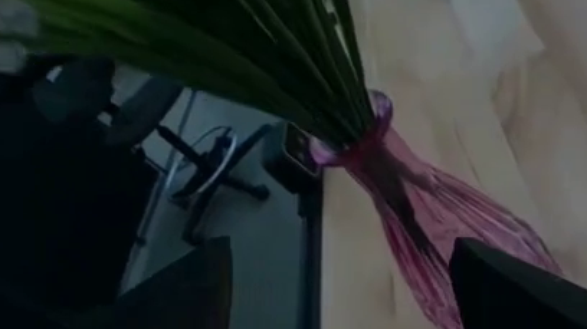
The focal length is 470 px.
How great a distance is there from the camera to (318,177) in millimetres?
399

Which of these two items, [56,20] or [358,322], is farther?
[358,322]

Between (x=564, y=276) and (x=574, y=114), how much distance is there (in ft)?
0.359

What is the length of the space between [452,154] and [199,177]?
1.936 metres

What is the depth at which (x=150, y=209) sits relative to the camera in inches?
97.24

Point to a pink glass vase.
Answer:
(436, 223)

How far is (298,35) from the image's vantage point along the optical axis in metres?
0.126

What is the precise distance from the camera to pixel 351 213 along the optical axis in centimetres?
36.0

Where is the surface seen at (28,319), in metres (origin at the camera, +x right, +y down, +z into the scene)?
(-1.018, 0.597, 1.786)

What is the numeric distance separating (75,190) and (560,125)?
7.155ft

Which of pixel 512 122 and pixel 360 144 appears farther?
pixel 512 122

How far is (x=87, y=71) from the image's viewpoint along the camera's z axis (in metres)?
2.086

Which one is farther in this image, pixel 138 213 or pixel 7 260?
pixel 138 213

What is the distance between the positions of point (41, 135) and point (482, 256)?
2.325 m

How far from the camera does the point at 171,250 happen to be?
6.705 ft

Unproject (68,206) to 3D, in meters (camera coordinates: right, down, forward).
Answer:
(-0.996, 0.186, 2.078)

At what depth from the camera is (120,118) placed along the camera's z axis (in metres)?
2.042

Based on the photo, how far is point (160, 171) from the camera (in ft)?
8.496
